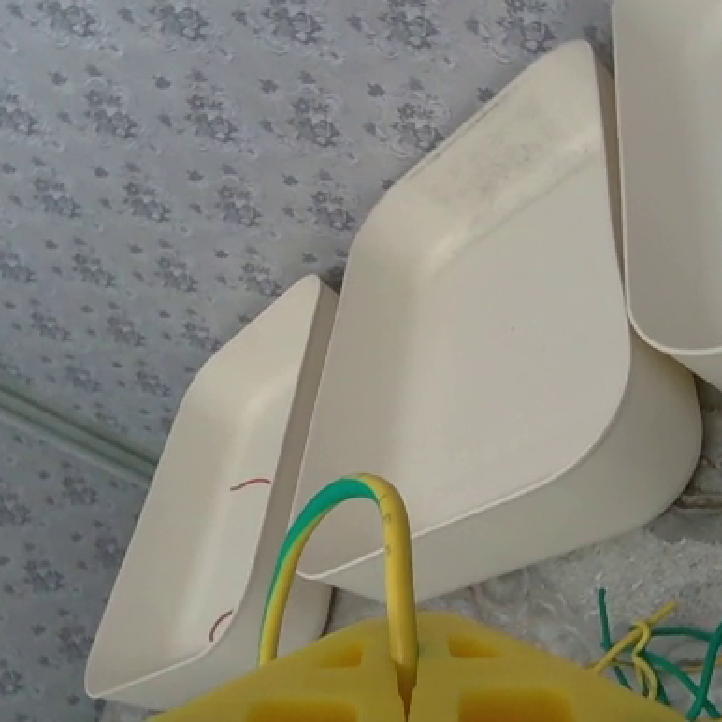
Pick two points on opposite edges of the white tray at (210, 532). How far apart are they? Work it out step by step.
True span ≈ 38.4 cm
Opposite edges: (155, 707), (304, 280)
Span in the image = √((304 - 155)² + (707 - 280)²) = 452 px
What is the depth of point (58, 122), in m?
0.620
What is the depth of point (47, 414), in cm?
91.0
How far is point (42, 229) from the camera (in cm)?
70.9
